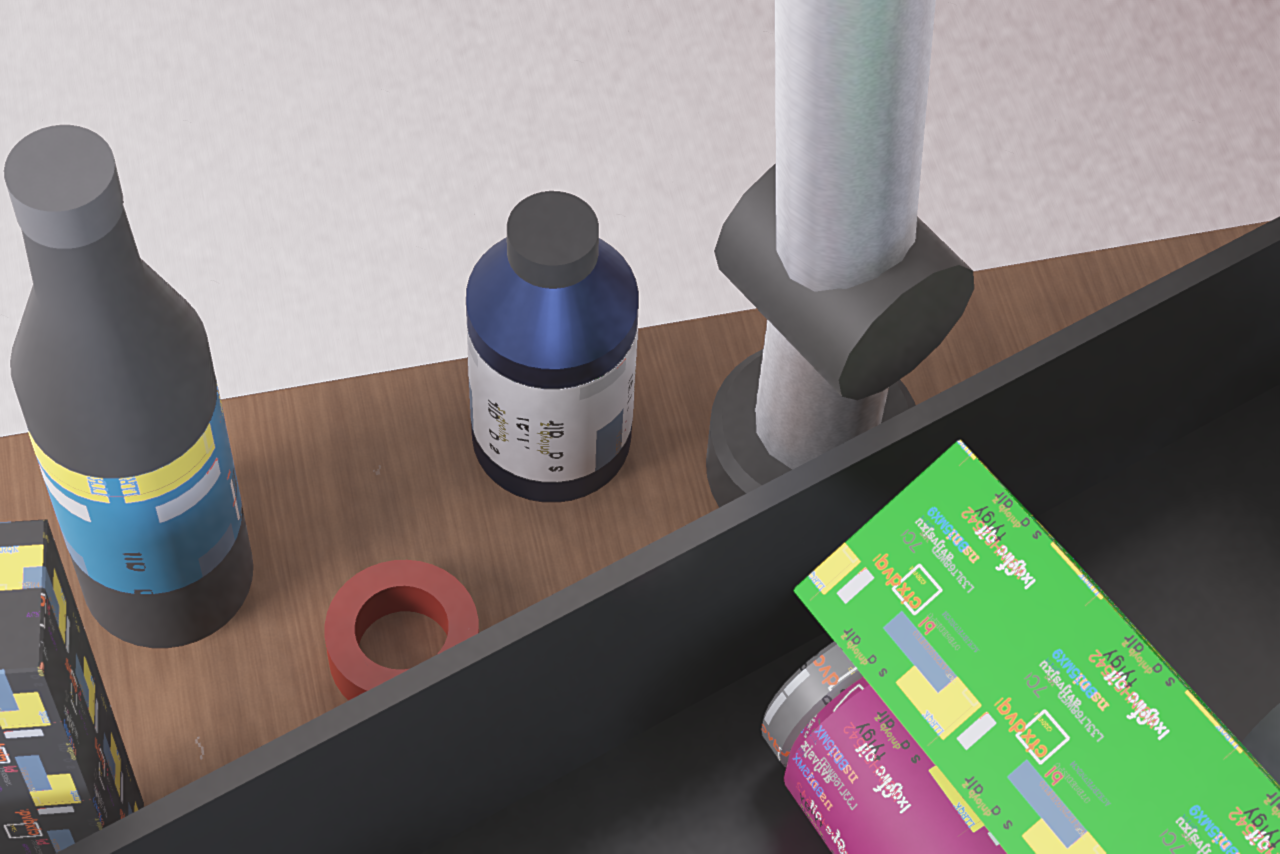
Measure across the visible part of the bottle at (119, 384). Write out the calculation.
True span: about 5.8 cm
Edges: (24, 415), (211, 355)
Span in pixels = sqrt((211 - 24)^2 + (415 - 355)^2) = 196 px
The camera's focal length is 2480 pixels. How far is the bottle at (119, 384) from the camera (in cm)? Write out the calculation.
Depth = focal length * true span / span in pixels = 2480 * 5.8 / 196 = 73.4 cm
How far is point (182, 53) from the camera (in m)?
1.97
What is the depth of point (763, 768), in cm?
83.9
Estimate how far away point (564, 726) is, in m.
0.80
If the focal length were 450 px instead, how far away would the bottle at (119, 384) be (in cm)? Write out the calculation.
Depth = focal length * true span / span in pixels = 450 * 5.8 / 196 = 13.3 cm
